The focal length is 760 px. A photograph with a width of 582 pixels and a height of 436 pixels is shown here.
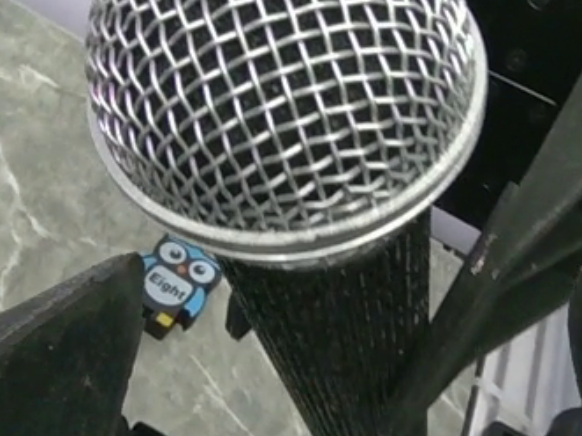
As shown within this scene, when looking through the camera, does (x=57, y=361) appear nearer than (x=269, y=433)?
Yes

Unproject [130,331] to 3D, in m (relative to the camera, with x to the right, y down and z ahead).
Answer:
(-0.029, 0.021, 0.147)

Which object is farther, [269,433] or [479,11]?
[269,433]

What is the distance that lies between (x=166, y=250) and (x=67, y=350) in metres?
0.41

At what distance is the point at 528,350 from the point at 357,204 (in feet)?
1.85

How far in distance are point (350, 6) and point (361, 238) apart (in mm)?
28

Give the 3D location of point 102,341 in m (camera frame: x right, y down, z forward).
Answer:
(-0.031, 0.021, 0.134)

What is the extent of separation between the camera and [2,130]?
56.4 centimetres

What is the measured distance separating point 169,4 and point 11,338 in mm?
49

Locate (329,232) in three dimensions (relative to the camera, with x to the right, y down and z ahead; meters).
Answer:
(0.005, 0.002, 0.093)

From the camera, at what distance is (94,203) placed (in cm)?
55.3

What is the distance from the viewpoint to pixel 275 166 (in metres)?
0.09

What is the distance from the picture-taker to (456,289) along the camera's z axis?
0.17 meters

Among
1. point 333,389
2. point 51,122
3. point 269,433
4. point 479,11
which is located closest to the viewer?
point 333,389

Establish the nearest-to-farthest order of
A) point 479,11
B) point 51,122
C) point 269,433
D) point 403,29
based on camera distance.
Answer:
point 403,29
point 479,11
point 269,433
point 51,122

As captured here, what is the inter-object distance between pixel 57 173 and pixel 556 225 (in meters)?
0.45

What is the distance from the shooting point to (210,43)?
3.48 inches

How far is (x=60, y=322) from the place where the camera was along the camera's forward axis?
117 millimetres

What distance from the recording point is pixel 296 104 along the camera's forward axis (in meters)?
0.09

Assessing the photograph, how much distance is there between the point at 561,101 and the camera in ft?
0.62

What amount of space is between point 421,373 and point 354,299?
0.126 feet

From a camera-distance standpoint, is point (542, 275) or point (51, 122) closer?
point (542, 275)

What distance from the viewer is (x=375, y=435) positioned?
198mm
